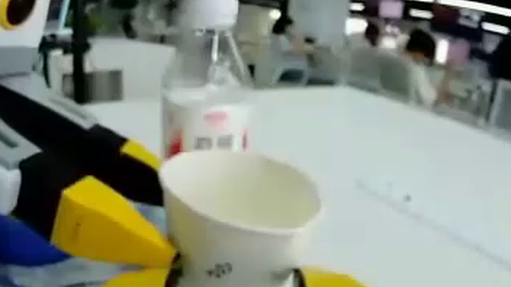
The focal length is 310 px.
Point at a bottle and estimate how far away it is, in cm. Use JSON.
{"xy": [206, 78], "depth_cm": 17.7}
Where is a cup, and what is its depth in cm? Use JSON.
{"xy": [241, 209], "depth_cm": 15.5}
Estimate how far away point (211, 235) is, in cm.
10.1
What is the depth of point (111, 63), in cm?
186.3
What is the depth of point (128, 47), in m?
1.92
